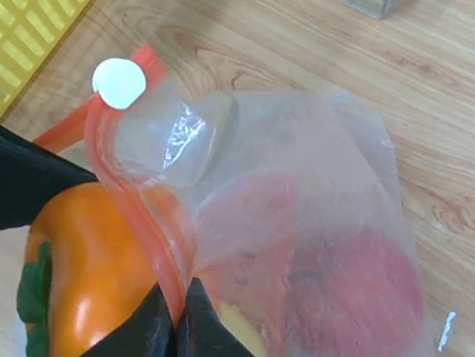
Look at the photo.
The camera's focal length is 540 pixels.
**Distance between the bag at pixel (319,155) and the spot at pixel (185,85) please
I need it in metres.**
0.123 m

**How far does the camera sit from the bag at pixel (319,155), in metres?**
0.357 m

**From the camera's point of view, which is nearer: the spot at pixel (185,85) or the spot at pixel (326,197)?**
the spot at pixel (326,197)

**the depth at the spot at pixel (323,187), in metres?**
0.346 m

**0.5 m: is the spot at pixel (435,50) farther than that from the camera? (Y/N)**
N

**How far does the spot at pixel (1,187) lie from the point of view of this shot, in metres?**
0.188 m

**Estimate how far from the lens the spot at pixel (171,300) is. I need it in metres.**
0.120 m

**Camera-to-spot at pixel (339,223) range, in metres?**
0.339 m

